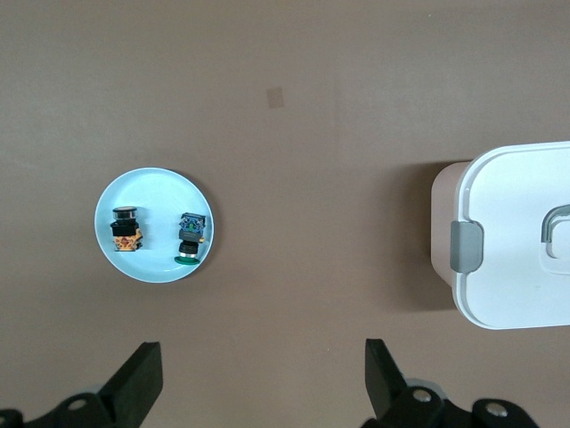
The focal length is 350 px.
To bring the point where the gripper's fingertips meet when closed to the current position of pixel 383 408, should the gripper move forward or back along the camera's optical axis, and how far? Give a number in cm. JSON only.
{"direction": "back", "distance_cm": 4.6}

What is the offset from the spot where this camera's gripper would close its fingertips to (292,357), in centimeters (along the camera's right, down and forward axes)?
(1.9, 18.4, 44.6)

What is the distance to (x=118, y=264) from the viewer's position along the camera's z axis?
0.554m

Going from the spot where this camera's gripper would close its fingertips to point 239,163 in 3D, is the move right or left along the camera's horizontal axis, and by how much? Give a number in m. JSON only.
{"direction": "left", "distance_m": 0.067}

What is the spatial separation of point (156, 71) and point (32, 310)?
0.449 metres

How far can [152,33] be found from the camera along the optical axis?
513 millimetres

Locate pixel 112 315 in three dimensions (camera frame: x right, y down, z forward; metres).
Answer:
(-0.299, 0.166, 0.586)

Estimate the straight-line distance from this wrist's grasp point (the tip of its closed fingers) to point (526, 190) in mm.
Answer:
405

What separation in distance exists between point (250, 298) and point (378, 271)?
223 mm

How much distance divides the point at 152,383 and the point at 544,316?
1.646 feet

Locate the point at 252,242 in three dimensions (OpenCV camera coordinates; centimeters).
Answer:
(-5.8, 4.2, 57.3)

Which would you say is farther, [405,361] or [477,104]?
[405,361]

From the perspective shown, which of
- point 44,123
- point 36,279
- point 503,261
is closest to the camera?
point 503,261

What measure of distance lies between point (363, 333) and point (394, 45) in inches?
18.75

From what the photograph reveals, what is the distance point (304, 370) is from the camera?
24.23 inches

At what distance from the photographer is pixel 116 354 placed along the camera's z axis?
598 mm

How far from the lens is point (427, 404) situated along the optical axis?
0.327 feet

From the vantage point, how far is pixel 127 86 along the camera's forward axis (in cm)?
52.4

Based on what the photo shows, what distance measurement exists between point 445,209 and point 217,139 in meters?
0.352

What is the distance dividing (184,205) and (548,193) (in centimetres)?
50.3

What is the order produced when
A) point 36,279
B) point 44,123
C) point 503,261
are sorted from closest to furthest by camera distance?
point 503,261
point 44,123
point 36,279

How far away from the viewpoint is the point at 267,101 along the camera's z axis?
21.07 inches

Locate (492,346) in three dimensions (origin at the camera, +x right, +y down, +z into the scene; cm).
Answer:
(37.2, 23.3, 62.1)

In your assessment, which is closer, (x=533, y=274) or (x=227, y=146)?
(x=533, y=274)

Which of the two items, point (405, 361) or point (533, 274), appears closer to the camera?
point (533, 274)

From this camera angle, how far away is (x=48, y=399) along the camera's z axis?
60.9 cm

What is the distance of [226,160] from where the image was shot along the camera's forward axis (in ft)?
1.801
